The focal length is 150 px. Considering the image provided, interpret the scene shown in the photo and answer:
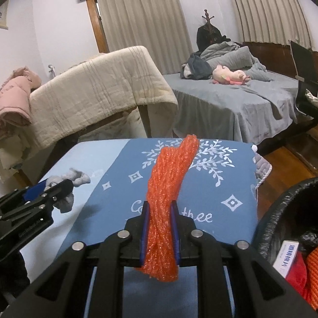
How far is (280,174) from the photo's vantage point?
0.779 m

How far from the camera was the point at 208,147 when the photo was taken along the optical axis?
1.068 feet

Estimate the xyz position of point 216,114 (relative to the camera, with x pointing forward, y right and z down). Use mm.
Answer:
(763, 316, -250)

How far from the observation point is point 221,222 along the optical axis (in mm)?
185

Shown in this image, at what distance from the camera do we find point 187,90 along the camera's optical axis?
104.5 cm

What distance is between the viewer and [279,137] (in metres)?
0.891

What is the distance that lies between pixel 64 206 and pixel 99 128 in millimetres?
2101

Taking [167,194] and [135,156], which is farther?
[135,156]

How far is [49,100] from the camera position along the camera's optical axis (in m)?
0.486

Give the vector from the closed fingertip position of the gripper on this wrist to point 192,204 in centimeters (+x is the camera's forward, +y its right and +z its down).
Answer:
(9.5, 5.0, 2.7)

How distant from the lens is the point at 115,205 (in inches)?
9.93

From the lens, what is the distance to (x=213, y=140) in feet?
1.122

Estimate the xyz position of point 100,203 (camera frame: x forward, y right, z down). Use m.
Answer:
(0.264, -0.114, 0.084)

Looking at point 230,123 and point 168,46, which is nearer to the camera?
point 230,123

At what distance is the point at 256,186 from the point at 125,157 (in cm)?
30.0

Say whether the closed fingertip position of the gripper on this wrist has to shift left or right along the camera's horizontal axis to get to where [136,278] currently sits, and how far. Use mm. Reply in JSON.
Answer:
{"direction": "left", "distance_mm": 30}

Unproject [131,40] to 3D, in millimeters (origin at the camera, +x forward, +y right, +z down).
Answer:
(1880, -459, -1978)

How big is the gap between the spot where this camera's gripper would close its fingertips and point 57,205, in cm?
13.1

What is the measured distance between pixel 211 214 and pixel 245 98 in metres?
0.772

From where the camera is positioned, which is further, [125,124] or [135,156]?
[125,124]

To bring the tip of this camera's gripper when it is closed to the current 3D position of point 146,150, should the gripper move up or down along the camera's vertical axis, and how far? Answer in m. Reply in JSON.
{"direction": "up", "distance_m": 0.063}

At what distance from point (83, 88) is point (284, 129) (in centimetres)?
127.5

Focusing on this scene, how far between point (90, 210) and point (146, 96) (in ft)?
1.641

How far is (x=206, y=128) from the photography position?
93.7 cm

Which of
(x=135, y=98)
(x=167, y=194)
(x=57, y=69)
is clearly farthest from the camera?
(x=57, y=69)

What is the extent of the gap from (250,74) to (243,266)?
1630mm

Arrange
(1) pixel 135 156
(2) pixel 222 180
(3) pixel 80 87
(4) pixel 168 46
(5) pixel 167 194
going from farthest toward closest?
1. (4) pixel 168 46
2. (3) pixel 80 87
3. (1) pixel 135 156
4. (2) pixel 222 180
5. (5) pixel 167 194
